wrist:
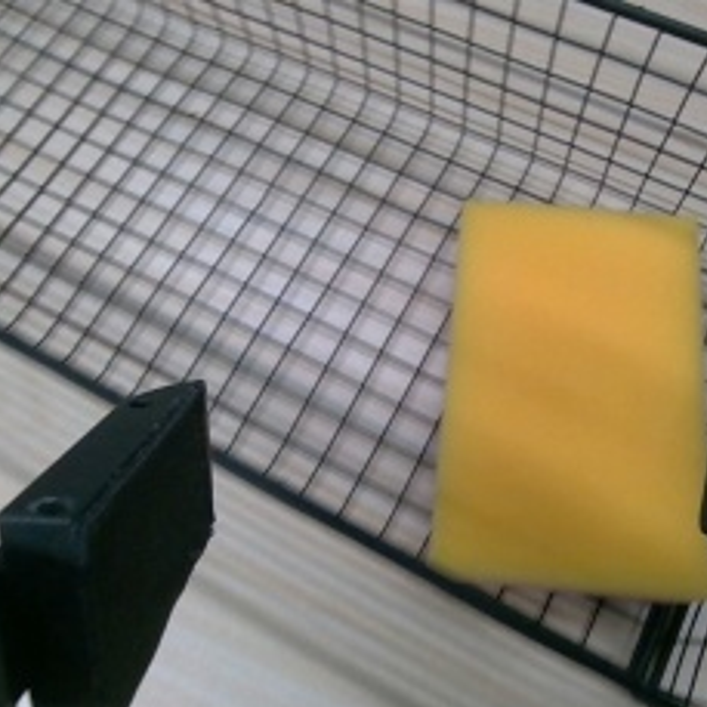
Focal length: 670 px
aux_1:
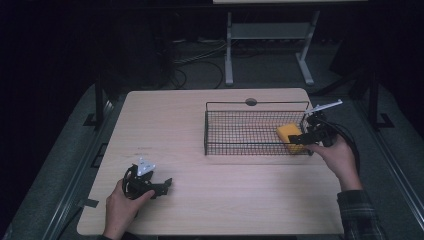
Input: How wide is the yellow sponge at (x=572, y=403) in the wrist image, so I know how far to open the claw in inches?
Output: About 2.7 inches
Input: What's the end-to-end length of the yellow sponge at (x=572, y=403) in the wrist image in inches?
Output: About 4.2 inches
